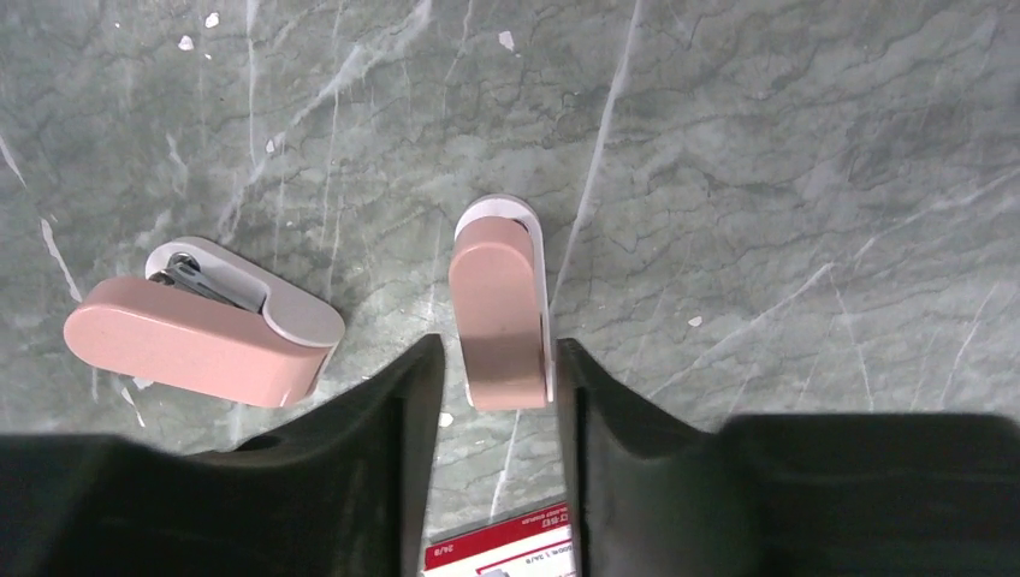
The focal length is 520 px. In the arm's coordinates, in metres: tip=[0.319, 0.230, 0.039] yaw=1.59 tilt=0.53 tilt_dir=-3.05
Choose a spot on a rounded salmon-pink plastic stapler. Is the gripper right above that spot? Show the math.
Rounded salmon-pink plastic stapler: at (211, 329)
Going straight down, the gripper lands at: (499, 351)
Offset right in the picture ≈ -0.079 m
Offset up in the picture ≈ 0.009 m
Picture right, in the arm's axes = (cos(yaw), sin(yaw)) = (cos(1.59), sin(1.59)) = (-0.019, 1.000)
Picture up, in the arm's axes = (-sin(yaw), cos(yaw)) = (-1.000, -0.019)
Move = offset right · picture right + offset up · picture up = -0.079 · (-0.019, 1.000) + 0.009 · (-1.000, -0.019) = (-0.007, -0.079) m
New position = tip + move = (0.319, 0.230) + (-0.007, -0.079) = (0.312, 0.151) m
Length of the move = √((-0.007)² + (-0.079)²) = 0.079 m
Lined up (within 0.02 m)? 0.079 ≥ 0.02, so no
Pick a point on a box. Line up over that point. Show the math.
Box: at (522, 547)
Going straight down, the gripper lands at: (499, 351)
Offset right in the picture ≈ 0.006 m
Offset up in the picture ≈ -0.095 m
Picture right, in the arm's axes = (cos(yaw), sin(yaw)) = (cos(1.59), sin(1.59)) = (-0.019, 1.000)
Picture up, in the arm's axes = (-sin(yaw), cos(yaw)) = (-1.000, -0.019)
Move = offset right · picture right + offset up · picture up = 0.006 · (-0.019, 1.000) + (-0.095) · (-1.000, -0.019) = (0.095, 0.008) m
New position = tip + move = (0.319, 0.230) + (0.095, 0.008) = (0.414, 0.238) m
Length of the move = √(0.095² + 0.008²) = 0.095 m
Lined up to begin with (within 0.02 m)? 0.095 ≥ 0.02, so no
